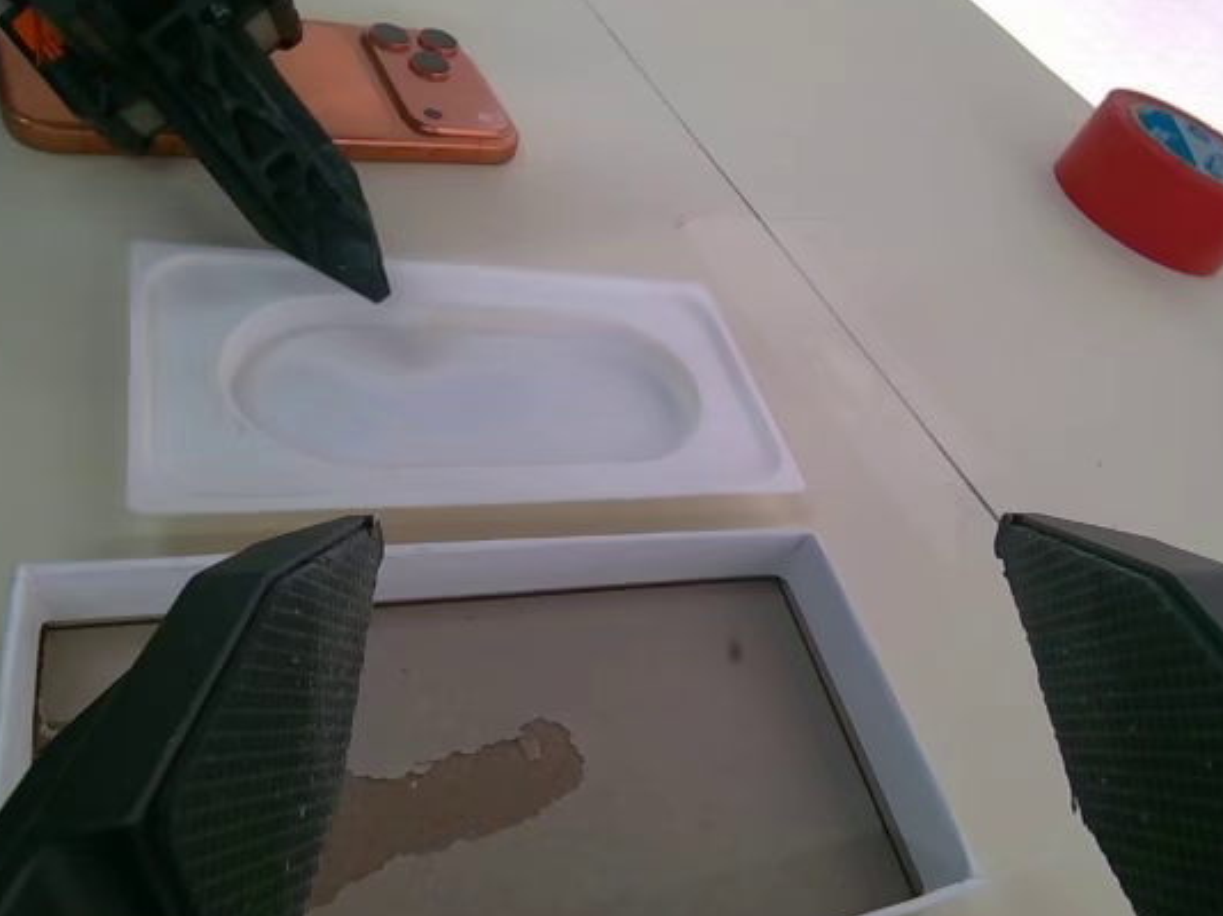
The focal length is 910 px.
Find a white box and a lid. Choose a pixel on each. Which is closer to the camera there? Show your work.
White box: at (434, 571), depth ≈ 21.0 cm
Lid: at (495, 383), depth ≈ 26.6 cm
Comparison: 21.0 < 26.6
Closer: white box
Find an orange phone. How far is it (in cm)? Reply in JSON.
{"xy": [399, 95], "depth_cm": 31.8}
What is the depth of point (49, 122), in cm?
24.8
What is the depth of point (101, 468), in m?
0.206
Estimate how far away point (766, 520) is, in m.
0.268
